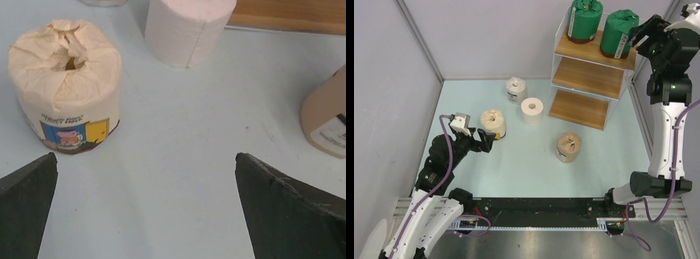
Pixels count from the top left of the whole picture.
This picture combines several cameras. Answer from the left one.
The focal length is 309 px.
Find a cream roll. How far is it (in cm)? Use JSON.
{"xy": [65, 84], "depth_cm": 29.2}
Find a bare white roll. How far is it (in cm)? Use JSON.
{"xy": [190, 12], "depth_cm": 38.1}
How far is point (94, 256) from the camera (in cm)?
33.4
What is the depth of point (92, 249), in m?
0.337
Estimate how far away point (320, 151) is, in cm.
43.8
